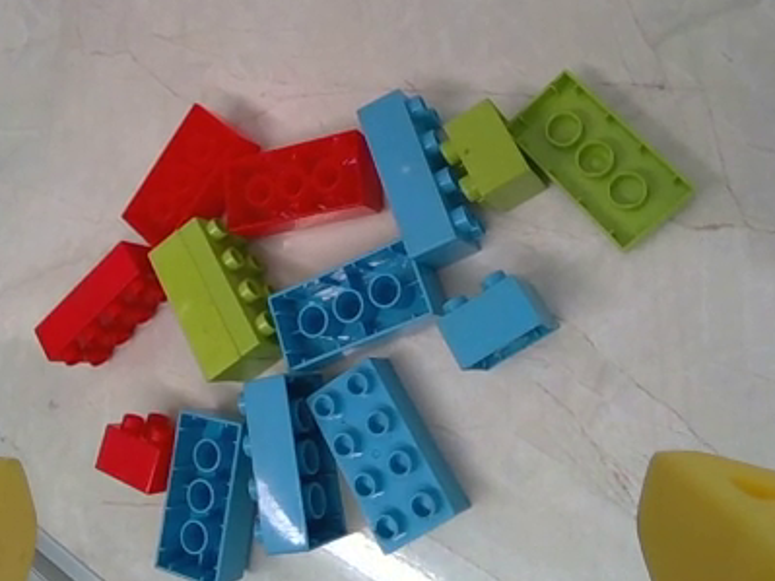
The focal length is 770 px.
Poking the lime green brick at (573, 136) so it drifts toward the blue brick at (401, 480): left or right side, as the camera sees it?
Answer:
Right.
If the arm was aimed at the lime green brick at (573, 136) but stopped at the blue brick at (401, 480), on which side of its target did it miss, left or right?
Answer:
Left.
